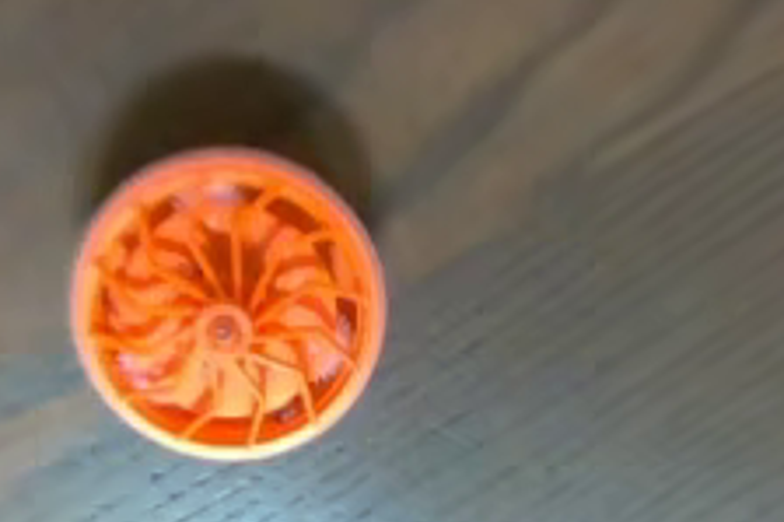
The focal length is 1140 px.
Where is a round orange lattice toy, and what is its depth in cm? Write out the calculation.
Location: (225, 306)
Endpoints: (71, 304), (383, 304)
Size in the image = 383 - 71 = 312 px
Actual size: about 5.1 cm
Depth = focal length * actual size / size in the image = 1140 * 5.1 / 312 = 18.6 cm
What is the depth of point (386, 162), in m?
0.20
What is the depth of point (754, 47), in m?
0.20
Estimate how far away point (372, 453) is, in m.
0.22
